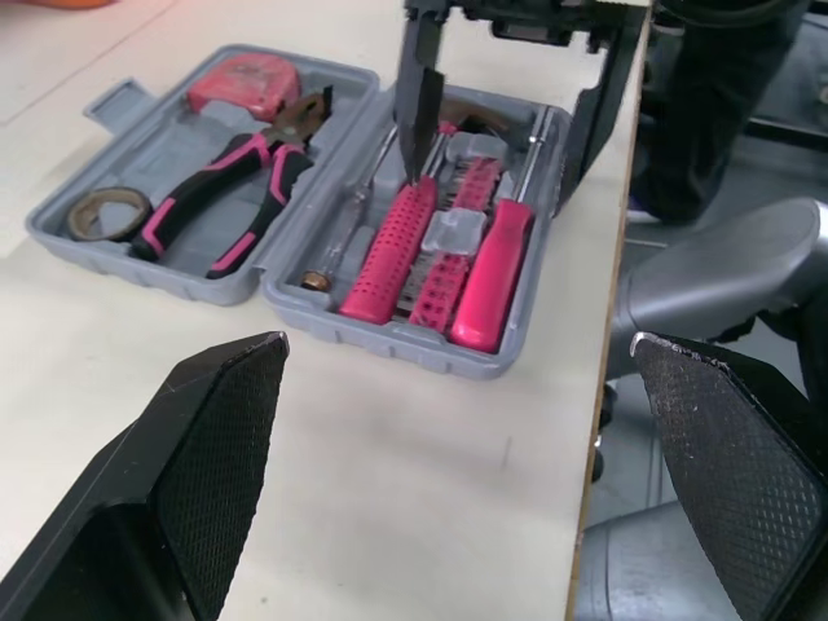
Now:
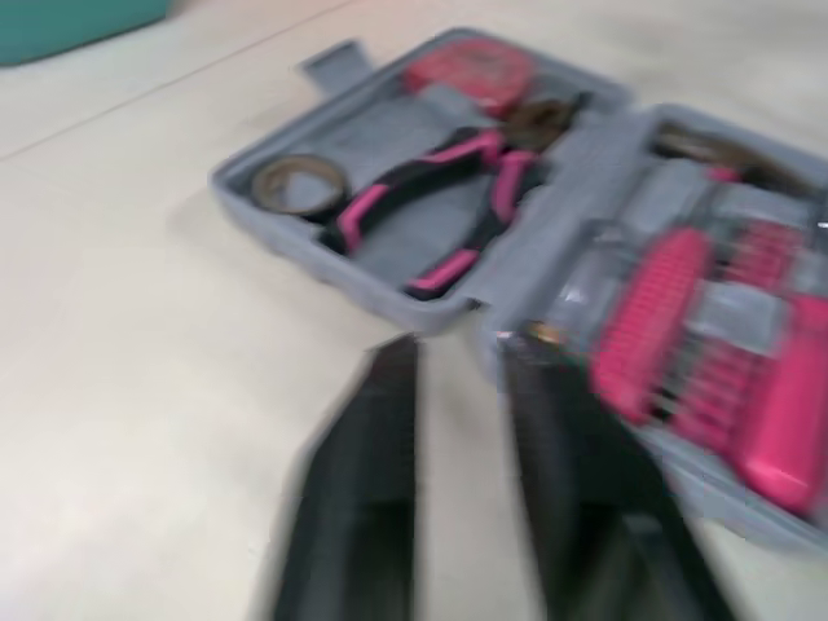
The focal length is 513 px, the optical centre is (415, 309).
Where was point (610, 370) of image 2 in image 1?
[362, 293]
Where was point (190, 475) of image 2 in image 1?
[65, 447]
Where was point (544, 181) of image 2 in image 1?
[313, 163]
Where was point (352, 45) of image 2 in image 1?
[131, 83]
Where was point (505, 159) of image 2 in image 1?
[275, 154]
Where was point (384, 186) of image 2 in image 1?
[173, 200]
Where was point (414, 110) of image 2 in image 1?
[200, 128]
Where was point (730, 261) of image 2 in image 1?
[456, 193]
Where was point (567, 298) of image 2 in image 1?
[329, 249]
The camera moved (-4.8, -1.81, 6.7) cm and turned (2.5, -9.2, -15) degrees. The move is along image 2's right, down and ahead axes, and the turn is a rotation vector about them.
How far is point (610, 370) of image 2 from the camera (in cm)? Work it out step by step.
Match in image 1: (362, 293)
Lens distortion: small
Without the rotation = (362, 293) rotated by (-2.5, 9.2, 15) degrees = (447, 313)
Disparity in x = 447 − 610 = -163 px
Pixels from centre = 447 − 415 = 32 px
Depth = (focal length × move right − pixels from centre × move ahead) ÷ disparity = (513 × (-4.8) − 32 × 6.7) ÷ (-163) = (-2462.4 − 214.4) ÷ (-163) = -2676.8 ÷ (-163) = 16.4 cm
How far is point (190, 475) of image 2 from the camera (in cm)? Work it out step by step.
Match in image 1: (65, 447)
Lens distortion: small
Without the rotation = (65, 447) rotated by (-2.5, 9.2, 15) degrees = (148, 379)
Disparity in y = 379 − 475 = -96 px
Pixels from centre = 379 − 309 = 70 px
Depth = (focal length × move down − pixels from centre × move ahead) ÷ disparity = (513 × (-1.81) − 70 × 6.7) ÷ (-96) = (-928.53 − 469) ÷ (-96) = -1397.53 ÷ (-96) = 14.6 cm
